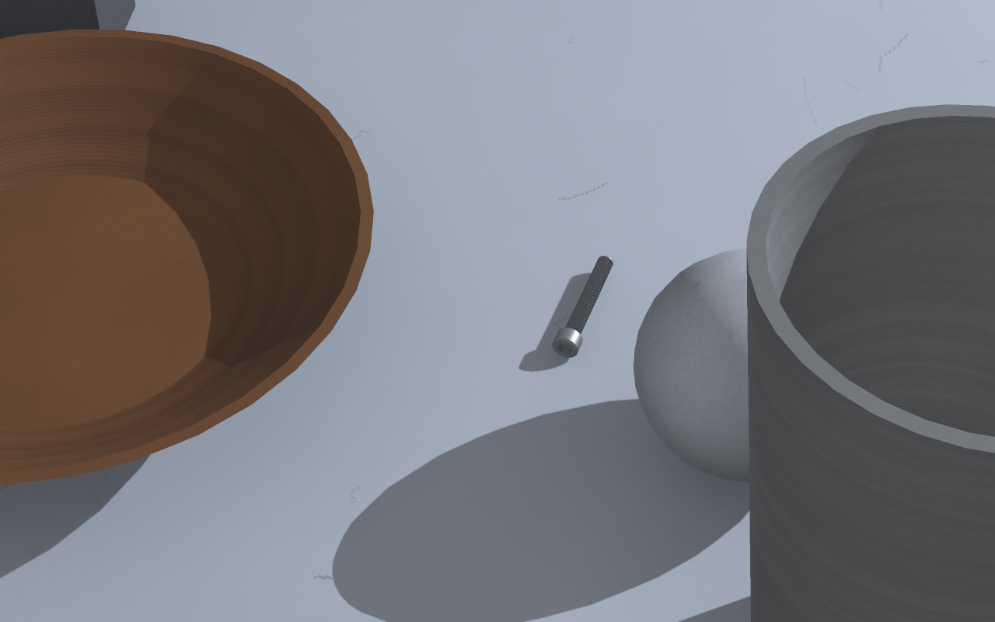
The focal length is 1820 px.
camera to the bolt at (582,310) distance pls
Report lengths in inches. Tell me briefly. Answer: About 17 inches from the camera.
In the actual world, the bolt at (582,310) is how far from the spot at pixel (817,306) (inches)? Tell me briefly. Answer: About 4 inches apart.
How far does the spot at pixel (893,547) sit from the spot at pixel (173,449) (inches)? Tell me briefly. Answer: approx 7 inches
